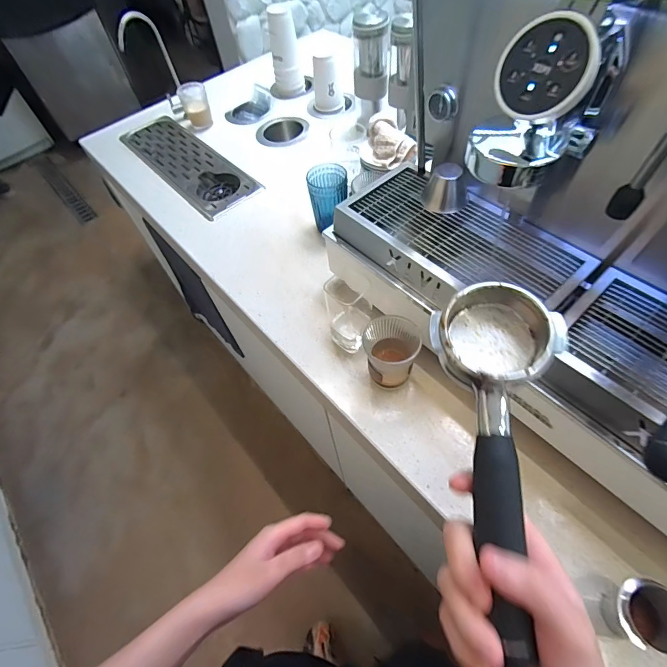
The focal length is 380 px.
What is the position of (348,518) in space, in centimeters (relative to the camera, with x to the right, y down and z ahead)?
(5.0, 60.5, 125.4)

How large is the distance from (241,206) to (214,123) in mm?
356

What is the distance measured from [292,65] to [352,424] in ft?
3.362

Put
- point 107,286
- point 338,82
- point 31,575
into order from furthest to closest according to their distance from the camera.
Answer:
point 107,286 → point 31,575 → point 338,82

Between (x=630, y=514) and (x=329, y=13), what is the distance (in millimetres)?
2327

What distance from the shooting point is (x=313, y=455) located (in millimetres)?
1358

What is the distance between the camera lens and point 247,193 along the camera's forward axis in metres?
0.921

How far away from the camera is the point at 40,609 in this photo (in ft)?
3.748

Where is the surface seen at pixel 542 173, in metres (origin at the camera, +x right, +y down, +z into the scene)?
(0.210, -0.161, 0.385)

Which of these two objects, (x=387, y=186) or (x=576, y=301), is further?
(x=387, y=186)

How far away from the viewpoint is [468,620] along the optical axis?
21.3 cm

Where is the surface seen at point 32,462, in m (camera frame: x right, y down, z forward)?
(-1.138, 0.490, 1.452)

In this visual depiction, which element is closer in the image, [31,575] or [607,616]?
[607,616]

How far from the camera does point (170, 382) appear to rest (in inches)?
63.16

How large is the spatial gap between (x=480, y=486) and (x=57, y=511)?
65.37 inches

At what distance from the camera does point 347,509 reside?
1262 mm

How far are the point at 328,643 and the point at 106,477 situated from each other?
0.960 meters

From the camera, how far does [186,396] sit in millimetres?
1549

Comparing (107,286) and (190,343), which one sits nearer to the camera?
(190,343)

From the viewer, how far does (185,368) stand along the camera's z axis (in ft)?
5.391

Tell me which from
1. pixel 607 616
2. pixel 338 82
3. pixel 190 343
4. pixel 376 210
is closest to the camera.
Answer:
pixel 607 616

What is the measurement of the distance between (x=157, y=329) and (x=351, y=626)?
138.8 centimetres

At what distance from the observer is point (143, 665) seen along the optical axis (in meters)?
0.320
